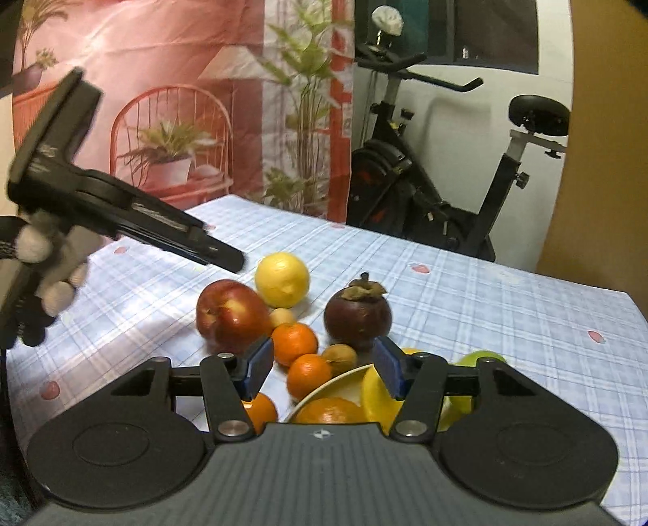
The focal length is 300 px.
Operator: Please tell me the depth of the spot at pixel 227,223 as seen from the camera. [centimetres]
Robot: I'd estimate 49.7 cm.
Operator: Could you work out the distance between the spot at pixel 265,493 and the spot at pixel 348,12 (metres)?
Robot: I get 1.266 m.
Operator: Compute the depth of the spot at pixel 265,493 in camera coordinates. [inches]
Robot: Roughly 1.5 in from the viewpoint.
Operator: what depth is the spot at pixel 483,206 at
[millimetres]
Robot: I'd estimate 825 mm.
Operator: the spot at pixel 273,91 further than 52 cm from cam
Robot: yes
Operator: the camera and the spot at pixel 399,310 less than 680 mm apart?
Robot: yes
